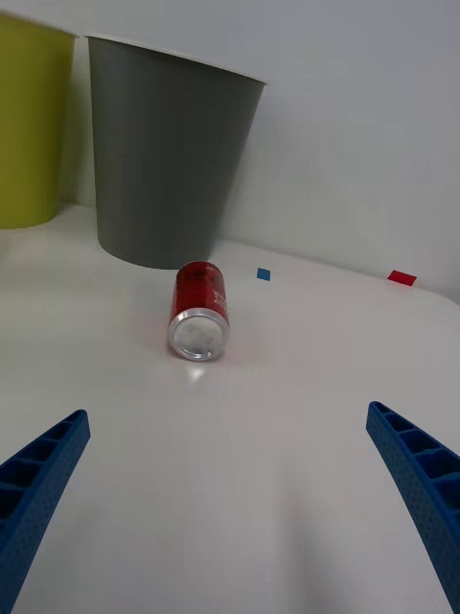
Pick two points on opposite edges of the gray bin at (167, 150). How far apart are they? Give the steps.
Physical span ≈ 23.2 cm
Edge pixels: (121, 257), (177, 56)
Span in pixels = √((177 - 121)² + (257 - 56)²) = 209 px
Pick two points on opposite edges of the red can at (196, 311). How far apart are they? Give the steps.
Physical span ≈ 4.7 cm
Edge pixels: (172, 311), (226, 311)
Span in pixels = 226 - 172 = 54 px
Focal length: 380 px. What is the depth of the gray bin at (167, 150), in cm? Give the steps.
Distance from the camera = focal length · physical span / span in pixels = 380 · 23.2 / 209 = 42.2 cm
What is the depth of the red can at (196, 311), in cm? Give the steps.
Distance from the camera = focal length · physical span / span in pixels = 380 · 4.7 / 54 = 33.1 cm
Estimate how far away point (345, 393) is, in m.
0.34
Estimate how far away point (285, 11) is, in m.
0.47
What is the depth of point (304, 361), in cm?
37.1
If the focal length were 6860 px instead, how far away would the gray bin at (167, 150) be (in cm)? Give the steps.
Distance from the camera = focal length · physical span / span in pixels = 6860 · 23.2 / 209 = 761.5 cm
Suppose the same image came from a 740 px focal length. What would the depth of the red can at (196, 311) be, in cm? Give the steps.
Distance from the camera = focal length · physical span / span in pixels = 740 · 4.7 / 54 = 64.4 cm
